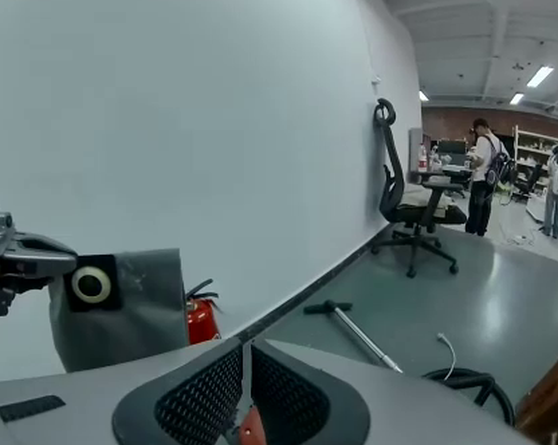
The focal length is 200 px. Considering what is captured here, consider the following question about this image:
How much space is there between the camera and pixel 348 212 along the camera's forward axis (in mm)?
1306

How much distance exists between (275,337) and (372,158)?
133.9 centimetres

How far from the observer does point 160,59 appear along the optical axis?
0.440 m

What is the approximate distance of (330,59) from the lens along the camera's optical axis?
3.112 ft

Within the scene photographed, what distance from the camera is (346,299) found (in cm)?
113.6

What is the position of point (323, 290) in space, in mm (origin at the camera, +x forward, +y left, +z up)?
(1230, -287, -418)

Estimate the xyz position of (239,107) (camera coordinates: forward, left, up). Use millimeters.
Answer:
(653, 127, 401)

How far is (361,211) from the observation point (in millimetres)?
1444

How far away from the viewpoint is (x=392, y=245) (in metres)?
1.701

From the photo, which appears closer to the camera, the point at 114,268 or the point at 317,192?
the point at 114,268

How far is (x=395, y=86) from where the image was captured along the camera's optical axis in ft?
5.420

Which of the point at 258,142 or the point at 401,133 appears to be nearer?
the point at 258,142

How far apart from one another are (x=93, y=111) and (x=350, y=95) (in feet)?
4.176

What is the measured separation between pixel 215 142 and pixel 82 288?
55.5 cm

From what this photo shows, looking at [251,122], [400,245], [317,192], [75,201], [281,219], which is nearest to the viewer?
[75,201]

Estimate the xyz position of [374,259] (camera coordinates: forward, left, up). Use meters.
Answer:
(1.534, -0.755, -0.278)

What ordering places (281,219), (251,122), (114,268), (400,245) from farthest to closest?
(400,245)
(281,219)
(251,122)
(114,268)

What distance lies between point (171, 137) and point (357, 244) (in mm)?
1408

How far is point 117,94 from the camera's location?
1.271 ft

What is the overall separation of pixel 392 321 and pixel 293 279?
57.7cm

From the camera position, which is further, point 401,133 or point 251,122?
point 401,133

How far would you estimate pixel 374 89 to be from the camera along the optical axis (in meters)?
1.345

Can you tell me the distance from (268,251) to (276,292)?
24.3 centimetres
